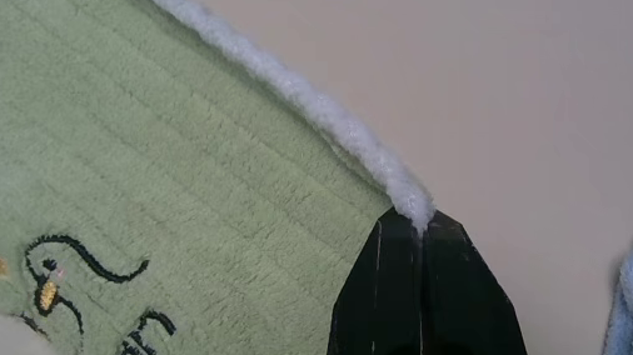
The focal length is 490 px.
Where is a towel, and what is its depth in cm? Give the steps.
Position in the image: (177, 203)
Opposite edges: (10, 317), (225, 25)
Apparent size = √((225 - 10)² + (317 - 25)²) = 363 px
True size ≈ 11.8 cm
Depth = focal length × true size / apparent size = 490 × 11.8 / 363 = 15.9 cm
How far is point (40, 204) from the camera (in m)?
0.151
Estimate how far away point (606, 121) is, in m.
0.242
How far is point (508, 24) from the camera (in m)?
0.261
